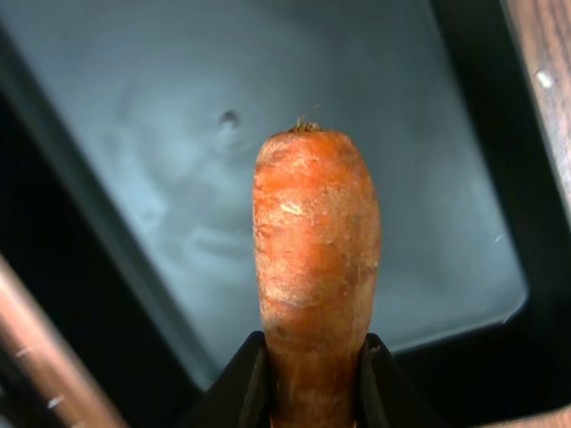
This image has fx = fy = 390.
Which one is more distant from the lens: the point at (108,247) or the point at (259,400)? point at (108,247)
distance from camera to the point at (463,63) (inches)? 5.1
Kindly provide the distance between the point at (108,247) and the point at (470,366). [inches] 6.7
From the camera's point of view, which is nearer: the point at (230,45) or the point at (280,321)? point at (280,321)
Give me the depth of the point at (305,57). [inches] 5.5
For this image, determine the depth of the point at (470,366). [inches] 6.1
